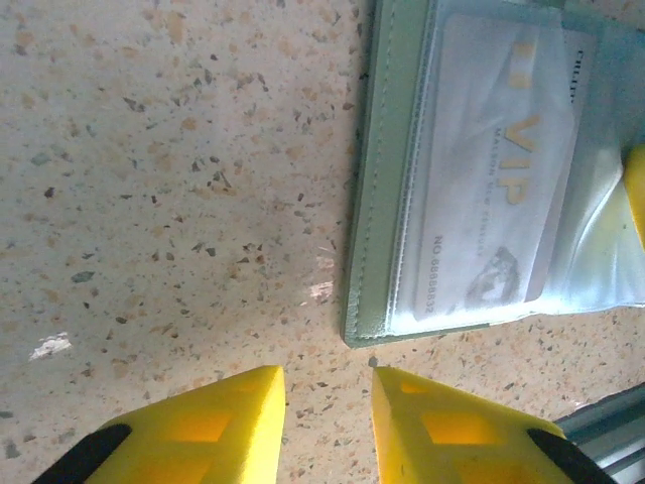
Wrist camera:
Query: Give an estimate of the overall length of the pale white VIP credit card near (x=514, y=78). No need to be exact. Reply in plain English.
Result: Physically, the pale white VIP credit card near (x=514, y=78) is about 9 cm in length.
Query: How far does the pale white VIP credit card near (x=514, y=78) lie from the point of view of this shot? No need to be exact. Reply in plain English.
Result: The pale white VIP credit card near (x=514, y=78) sits 11 cm from the camera.
